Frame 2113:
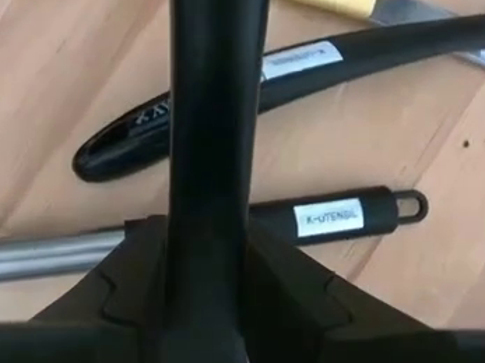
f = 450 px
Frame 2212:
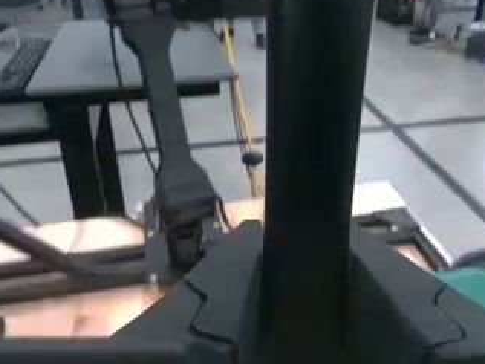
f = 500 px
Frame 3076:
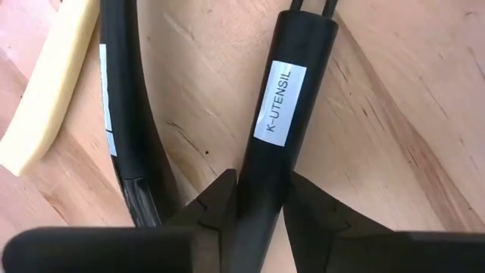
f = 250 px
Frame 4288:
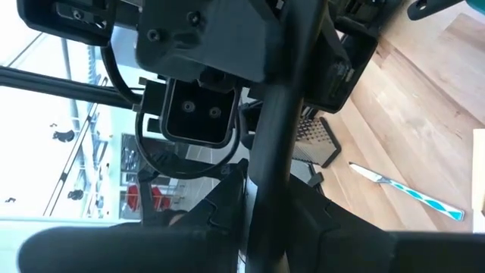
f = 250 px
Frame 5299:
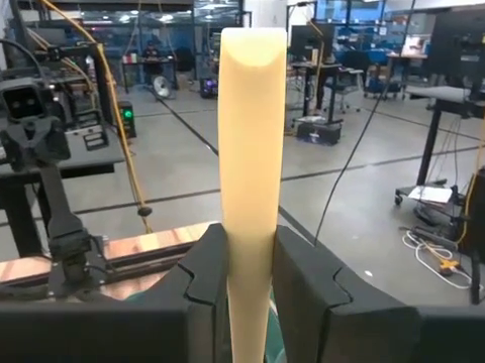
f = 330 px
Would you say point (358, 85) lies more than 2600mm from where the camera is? yep
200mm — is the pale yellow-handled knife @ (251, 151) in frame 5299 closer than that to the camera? yep
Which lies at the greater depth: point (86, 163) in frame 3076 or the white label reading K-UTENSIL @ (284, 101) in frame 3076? point (86, 163) in frame 3076
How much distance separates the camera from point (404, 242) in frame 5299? 2429mm
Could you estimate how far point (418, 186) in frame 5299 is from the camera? 2881mm
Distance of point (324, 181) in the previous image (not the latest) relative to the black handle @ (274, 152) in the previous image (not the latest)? 592mm
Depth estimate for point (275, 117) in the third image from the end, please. 83mm
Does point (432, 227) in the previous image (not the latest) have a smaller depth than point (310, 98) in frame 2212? nope
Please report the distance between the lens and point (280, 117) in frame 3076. 83mm
